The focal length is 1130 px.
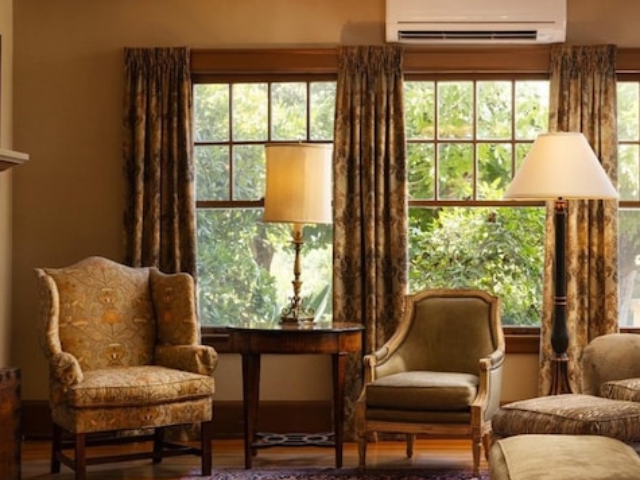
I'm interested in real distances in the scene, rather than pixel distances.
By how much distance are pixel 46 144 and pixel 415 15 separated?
7.92 ft

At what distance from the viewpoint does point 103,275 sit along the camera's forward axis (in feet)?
20.0

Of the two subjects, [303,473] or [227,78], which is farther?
[227,78]

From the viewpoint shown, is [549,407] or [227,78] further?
[227,78]

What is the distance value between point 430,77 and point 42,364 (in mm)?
2993

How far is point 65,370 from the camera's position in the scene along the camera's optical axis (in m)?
5.42

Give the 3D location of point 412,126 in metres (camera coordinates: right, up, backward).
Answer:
(0.58, 0.71, -7.02)

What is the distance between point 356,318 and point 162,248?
1.26 meters

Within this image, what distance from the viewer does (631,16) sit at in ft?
22.4

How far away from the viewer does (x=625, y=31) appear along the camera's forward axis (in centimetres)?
684

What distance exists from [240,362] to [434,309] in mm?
1397

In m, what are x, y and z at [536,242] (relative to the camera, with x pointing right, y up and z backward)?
(1.34, -0.01, -6.98)

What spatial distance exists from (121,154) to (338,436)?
2317 millimetres

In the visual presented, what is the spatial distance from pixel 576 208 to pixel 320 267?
161 cm

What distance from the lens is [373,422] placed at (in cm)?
572

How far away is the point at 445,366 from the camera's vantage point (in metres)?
6.23

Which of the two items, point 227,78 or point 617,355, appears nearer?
point 617,355

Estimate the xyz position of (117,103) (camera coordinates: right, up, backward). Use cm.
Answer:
(-125, 85, -707)

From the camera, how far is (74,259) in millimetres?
7113

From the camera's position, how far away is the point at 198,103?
7111 millimetres

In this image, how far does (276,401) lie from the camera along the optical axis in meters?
7.00
